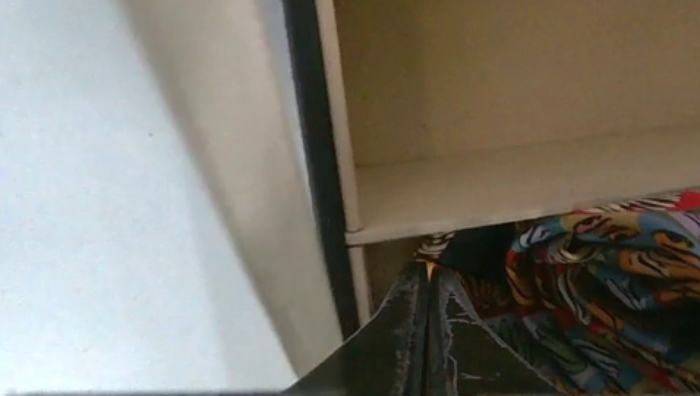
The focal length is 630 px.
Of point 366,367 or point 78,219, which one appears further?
point 78,219

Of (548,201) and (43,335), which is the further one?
(43,335)

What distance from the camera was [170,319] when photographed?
18.4 cm

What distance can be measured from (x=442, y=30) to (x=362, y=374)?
0.331ft

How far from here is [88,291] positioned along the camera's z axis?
181 millimetres

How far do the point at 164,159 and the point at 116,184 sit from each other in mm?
14

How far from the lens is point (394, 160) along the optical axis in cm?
16.7

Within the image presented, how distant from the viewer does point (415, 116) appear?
0.16m

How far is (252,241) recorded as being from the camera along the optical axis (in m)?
0.18

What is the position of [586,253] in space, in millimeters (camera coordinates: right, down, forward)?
(50, 12, 128)

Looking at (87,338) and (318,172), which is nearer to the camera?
(318,172)

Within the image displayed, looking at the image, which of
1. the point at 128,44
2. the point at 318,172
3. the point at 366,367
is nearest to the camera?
the point at 366,367

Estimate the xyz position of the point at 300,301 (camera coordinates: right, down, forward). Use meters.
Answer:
(-0.013, 0.029, 0.182)

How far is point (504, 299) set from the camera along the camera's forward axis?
0.509ft

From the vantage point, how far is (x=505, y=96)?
0.16 metres

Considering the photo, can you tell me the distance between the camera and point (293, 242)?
17.7cm

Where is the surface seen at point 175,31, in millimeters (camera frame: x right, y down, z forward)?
(-42, -40, 160)

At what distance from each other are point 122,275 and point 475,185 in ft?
0.33

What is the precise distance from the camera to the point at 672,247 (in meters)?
0.10

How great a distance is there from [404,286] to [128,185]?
8.4cm

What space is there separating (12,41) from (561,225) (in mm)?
135

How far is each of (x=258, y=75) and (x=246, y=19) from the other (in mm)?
14

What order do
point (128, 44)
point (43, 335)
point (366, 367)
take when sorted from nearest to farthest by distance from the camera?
point (366, 367), point (128, 44), point (43, 335)
